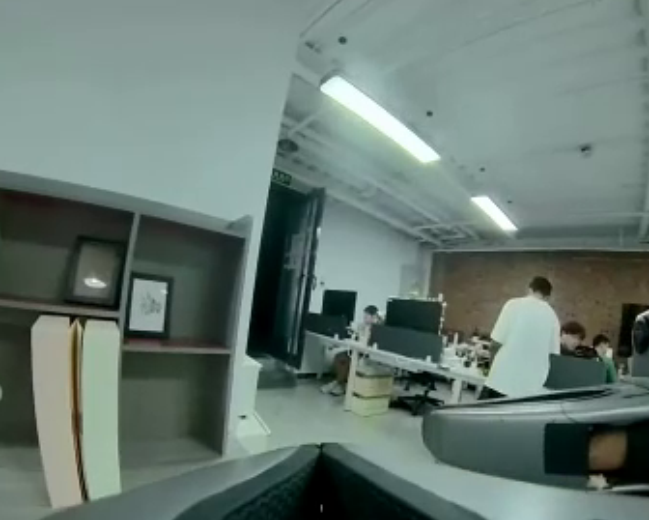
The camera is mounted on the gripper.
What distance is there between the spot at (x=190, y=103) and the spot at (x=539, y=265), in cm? about 527.6 cm
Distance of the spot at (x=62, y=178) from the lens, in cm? about 52.2 cm
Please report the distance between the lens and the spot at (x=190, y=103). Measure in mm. about 716 mm
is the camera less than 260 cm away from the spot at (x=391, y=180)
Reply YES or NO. NO
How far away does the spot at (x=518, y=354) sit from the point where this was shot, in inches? about 64.0 in
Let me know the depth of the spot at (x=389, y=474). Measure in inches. about 2.9 in
